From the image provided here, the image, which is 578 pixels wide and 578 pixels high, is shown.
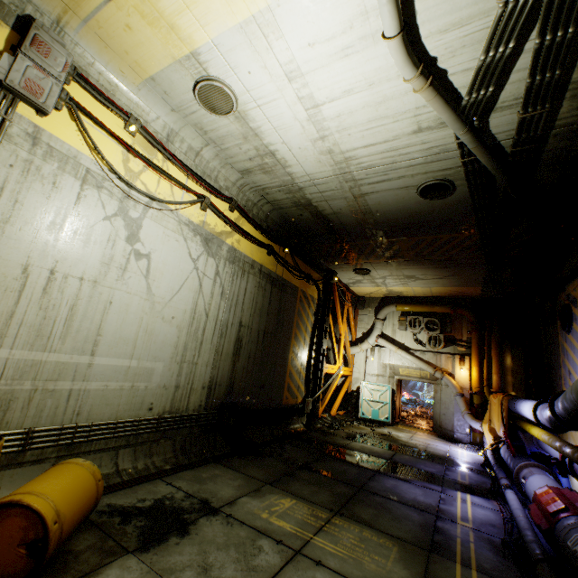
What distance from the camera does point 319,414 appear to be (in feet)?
43.7

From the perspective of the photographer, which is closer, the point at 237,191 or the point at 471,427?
the point at 237,191

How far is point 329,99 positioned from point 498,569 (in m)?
7.96

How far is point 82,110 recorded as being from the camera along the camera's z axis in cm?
482

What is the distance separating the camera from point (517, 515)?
5.52m

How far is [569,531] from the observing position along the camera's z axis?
429cm

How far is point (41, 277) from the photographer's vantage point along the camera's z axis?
444 cm

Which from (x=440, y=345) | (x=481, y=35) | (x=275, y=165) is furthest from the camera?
(x=440, y=345)

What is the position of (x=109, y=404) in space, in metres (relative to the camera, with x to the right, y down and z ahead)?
(-3.30, 2.12, 5.32)

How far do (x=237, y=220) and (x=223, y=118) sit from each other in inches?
110

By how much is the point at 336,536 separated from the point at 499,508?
14.9ft

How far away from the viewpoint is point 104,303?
5234 millimetres

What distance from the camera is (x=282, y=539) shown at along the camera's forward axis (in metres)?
4.15

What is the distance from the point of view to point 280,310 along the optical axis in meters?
10.4

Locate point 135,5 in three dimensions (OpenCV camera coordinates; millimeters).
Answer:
(-2249, -4160, 4246)

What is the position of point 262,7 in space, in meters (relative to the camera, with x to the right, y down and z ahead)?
(-0.37, -3.93, 4.04)

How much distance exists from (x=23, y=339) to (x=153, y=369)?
91.6 inches

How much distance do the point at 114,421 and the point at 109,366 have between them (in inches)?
40.8

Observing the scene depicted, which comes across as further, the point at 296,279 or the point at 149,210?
the point at 296,279

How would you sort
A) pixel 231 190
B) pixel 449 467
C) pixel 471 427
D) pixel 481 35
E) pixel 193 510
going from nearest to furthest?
pixel 481 35 < pixel 193 510 < pixel 231 190 < pixel 449 467 < pixel 471 427

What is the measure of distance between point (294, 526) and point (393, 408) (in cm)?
1325

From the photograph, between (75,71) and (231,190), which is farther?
(231,190)

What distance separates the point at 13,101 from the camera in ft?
13.6
